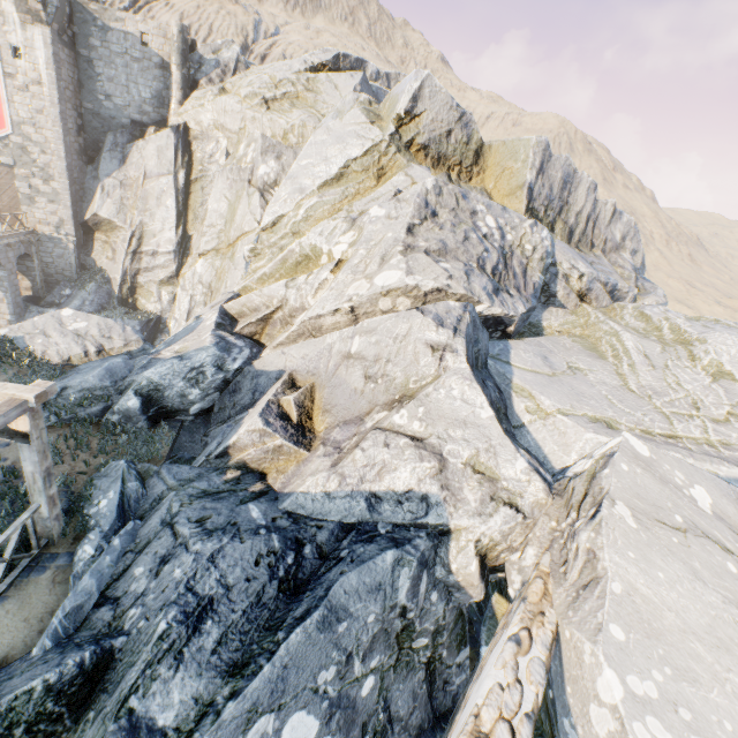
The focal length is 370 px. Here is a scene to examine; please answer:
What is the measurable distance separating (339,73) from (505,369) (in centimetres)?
2642

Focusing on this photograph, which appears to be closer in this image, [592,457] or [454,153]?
[592,457]

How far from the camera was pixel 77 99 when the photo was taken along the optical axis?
25.2m

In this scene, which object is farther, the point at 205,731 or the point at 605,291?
the point at 605,291

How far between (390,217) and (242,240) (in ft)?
37.8

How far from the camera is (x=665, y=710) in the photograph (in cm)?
314

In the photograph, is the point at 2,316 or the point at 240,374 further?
the point at 2,316

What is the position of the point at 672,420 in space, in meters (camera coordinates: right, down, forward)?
(6.54, 1.10, 7.95)

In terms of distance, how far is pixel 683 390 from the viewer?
8.91 m

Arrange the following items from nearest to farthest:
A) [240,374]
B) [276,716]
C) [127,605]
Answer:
[276,716]
[127,605]
[240,374]

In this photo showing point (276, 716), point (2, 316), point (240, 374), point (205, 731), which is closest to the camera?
point (205, 731)

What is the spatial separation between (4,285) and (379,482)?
30.7 m

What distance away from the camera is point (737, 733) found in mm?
3057

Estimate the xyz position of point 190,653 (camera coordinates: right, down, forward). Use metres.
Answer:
(-1.98, 3.16, 4.10)

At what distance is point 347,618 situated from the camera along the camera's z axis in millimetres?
4520

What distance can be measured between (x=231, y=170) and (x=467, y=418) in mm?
22198

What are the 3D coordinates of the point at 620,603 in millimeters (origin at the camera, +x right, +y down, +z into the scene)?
(2509, 2336, 3674)

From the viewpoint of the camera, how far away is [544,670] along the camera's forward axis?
3.54m

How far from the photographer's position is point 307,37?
59.9m

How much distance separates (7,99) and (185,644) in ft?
111

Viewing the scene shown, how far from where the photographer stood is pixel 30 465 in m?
5.86

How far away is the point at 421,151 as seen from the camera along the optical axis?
59.8ft

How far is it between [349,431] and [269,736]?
14.3ft
